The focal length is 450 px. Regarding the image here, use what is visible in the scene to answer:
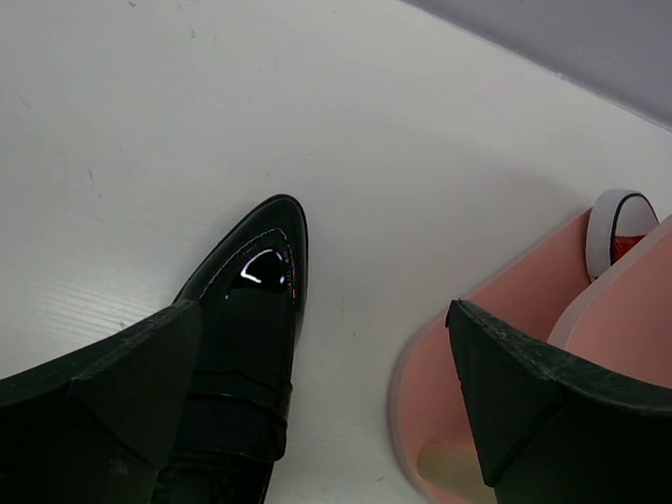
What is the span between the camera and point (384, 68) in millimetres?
449

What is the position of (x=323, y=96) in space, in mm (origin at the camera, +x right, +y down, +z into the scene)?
(-11, -143, 420)

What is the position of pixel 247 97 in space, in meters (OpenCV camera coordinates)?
(-0.077, -0.134, 0.396)

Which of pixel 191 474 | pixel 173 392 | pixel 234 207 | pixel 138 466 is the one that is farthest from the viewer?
pixel 234 207

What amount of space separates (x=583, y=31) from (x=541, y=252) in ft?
0.82

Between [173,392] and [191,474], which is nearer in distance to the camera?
[173,392]

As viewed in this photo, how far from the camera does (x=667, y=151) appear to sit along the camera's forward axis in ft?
1.84

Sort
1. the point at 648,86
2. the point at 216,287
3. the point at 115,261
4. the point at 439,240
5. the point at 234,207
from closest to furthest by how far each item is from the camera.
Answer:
the point at 216,287, the point at 115,261, the point at 234,207, the point at 439,240, the point at 648,86

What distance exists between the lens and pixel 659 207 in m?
0.53

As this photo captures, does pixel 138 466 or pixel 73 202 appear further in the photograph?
pixel 73 202

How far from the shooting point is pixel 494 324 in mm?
115

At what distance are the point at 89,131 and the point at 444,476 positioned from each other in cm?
36.8

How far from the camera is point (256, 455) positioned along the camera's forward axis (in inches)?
9.73

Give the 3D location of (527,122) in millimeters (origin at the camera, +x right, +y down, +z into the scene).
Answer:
(211, -143, 495)

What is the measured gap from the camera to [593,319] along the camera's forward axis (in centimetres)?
22.0

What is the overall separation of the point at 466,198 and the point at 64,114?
1.161 feet

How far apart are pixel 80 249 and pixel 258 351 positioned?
159mm

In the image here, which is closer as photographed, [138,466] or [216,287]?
[138,466]

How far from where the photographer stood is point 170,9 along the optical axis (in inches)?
15.41

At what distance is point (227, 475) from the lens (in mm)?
247

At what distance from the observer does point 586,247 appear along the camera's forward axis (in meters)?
0.45

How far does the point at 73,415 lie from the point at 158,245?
11.13 inches
